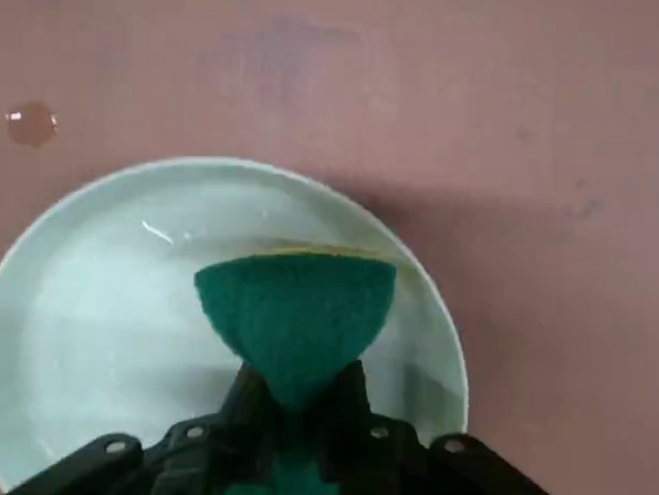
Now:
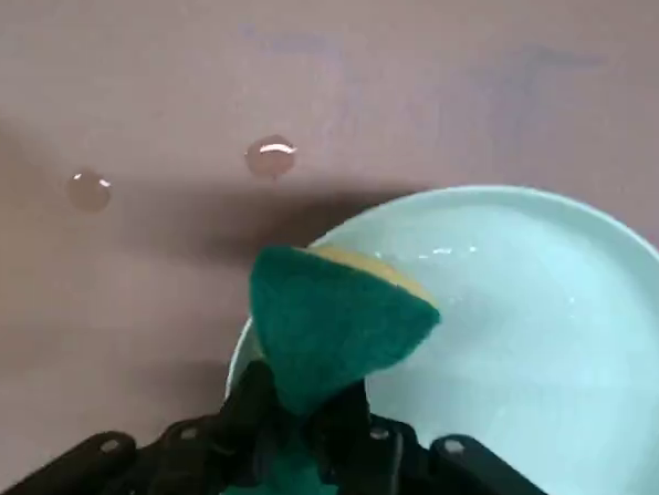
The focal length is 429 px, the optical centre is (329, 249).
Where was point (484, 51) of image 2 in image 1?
[243, 24]
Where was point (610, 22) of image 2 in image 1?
[370, 0]
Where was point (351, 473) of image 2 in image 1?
on the gripper
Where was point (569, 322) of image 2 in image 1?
hidden
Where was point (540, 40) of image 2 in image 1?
[299, 15]
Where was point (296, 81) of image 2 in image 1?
[54, 46]
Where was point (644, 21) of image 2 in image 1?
[404, 2]
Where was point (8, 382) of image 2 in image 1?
out of view
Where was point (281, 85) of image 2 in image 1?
[39, 50]
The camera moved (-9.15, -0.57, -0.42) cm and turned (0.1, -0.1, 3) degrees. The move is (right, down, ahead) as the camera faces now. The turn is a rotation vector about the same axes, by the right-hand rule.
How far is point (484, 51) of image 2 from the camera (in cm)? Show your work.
Same point in image 1: (243, 24)
Lens distortion: small
With the camera's turn undone = (243, 24) rotated by (-0.1, 0.1, -3) degrees = (232, 30)
Shift in x = 232 - 484 = -252 px
Pixels from centre = 232 - 329 = -97 px
Depth = (focal length * move right - pixels from centre * move ahead) / shift = (429 * (-9.15) - (-97) * (-0.42)) / (-252) = (-3925.35 - 40.74) / (-252) = -3966.09 / (-252) = 15.7 cm
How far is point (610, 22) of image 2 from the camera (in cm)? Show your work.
Same point in image 1: (370, 0)
Lens distortion: small
With the camera's turn undone = (370, 0) rotated by (-0.1, 0.1, -3) degrees = (358, -1)
Shift in x = 358 - 610 = -252 px
Pixels from centre = 358 - 329 = 29 px
Depth = (focal length * move right - pixels from centre * move ahead) / shift = (429 * (-9.15) - 29 * (-0.42)) / (-252) = (-3925.35 - (-12.18)) / (-252) = -3913.17 / (-252) = 15.5 cm
